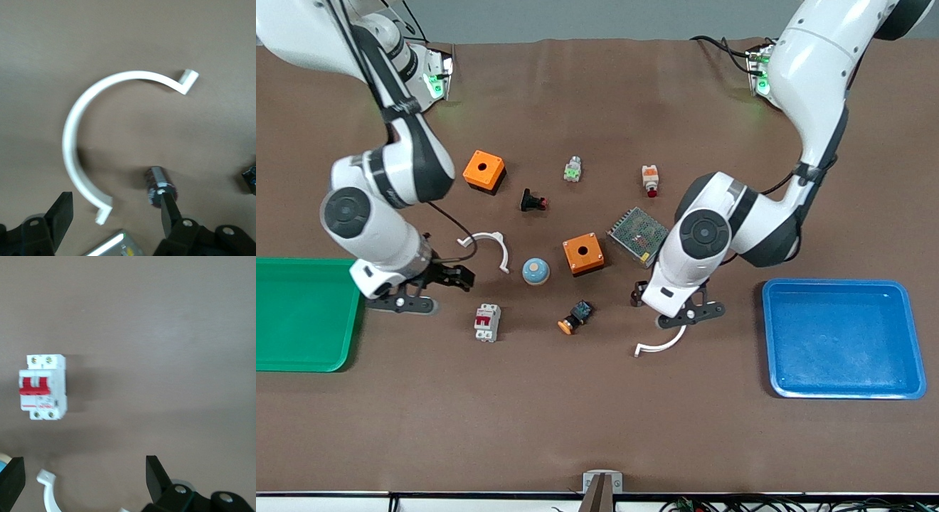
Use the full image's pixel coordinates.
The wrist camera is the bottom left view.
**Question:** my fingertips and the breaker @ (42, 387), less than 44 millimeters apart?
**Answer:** no

